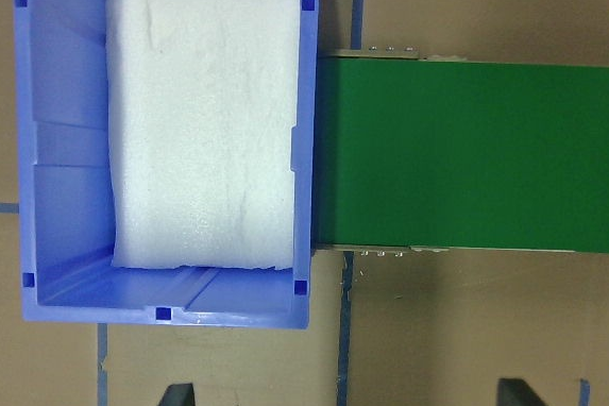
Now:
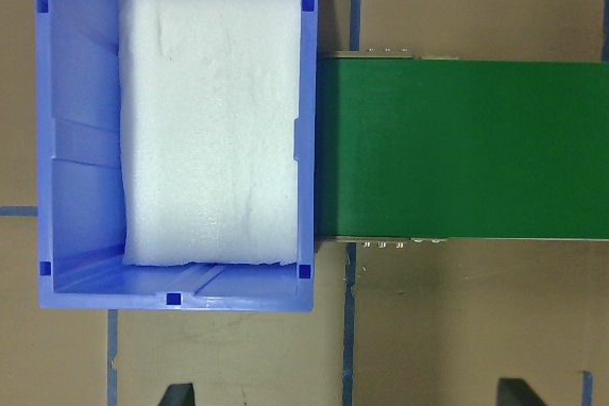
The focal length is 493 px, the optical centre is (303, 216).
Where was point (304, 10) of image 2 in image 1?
[304, 8]
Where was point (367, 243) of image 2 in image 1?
[365, 252]
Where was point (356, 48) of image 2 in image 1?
[358, 45]
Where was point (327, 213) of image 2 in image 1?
[325, 220]
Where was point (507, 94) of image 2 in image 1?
[516, 98]
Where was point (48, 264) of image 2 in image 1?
[31, 275]
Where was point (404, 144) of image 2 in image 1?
[406, 149]
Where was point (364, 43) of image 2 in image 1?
[366, 37]
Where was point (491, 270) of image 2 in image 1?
[491, 276]
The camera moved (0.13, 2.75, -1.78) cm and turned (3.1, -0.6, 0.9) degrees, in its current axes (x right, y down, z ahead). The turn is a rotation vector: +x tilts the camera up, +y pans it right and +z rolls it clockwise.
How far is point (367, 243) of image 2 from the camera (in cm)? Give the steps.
Same point in image 1: (365, 252)
Lens distortion: small
With the camera's turn undone = (365, 252) rotated by (-3.1, 0.6, -0.9) degrees = (371, 278)
Parallax in y = 278 − 243 = 35 px
Pixels from centre = 278 − 216 = 62 px
Depth = (focal length × move down − pixels from centre × move ahead) / parallax = (493 × 2.75 − 62 × (-1.78)) / 35 = (1355.75 − (-110.36)) / 35 = 1466.11 / 35 = 41.9 cm
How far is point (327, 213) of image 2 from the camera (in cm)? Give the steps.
Same point in image 1: (325, 220)
Lens distortion: small
With the camera's turn undone = (325, 220) rotated by (-3.1, 0.6, -0.9) degrees = (330, 246)
Parallax in y = 246 − 213 = 33 px
Pixels from centre = 246 − 216 = 30 px
Depth = (focal length × move down − pixels from centre × move ahead) / parallax = (493 × 2.75 − 30 × (-1.78)) / 33 = (1355.75 − (-53.4)) / 33 = 1409.15 / 33 = 42.7 cm
